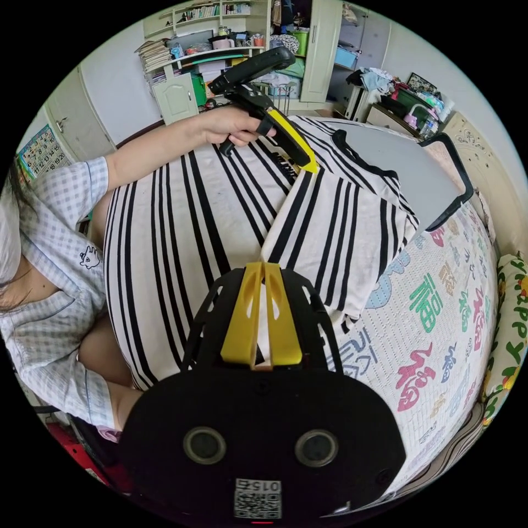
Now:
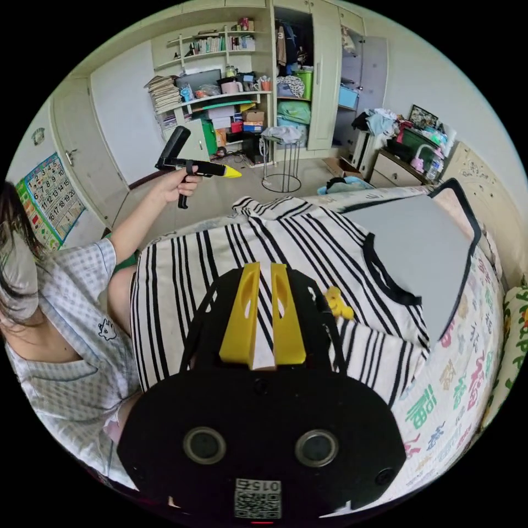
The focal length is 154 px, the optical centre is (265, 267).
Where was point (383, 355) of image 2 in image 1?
[359, 205]
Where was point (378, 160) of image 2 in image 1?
[371, 112]
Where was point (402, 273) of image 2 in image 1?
[376, 161]
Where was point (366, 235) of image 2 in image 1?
[336, 130]
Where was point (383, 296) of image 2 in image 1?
[353, 164]
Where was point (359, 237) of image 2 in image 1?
[329, 131]
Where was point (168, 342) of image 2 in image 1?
[135, 199]
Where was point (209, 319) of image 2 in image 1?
on the gripper
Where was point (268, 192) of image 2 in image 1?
hidden
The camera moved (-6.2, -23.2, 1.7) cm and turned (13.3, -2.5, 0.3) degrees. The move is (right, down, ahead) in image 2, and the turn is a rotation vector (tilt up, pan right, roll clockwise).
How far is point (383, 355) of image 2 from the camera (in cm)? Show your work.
Match in image 1: (359, 205)
Lens distortion: too large to triangulate
Depth ≈ 22.4 cm
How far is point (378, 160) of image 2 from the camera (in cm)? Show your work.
Match in image 1: (371, 112)
Lens distortion: too large to triangulate
Depth ≈ 107.3 cm
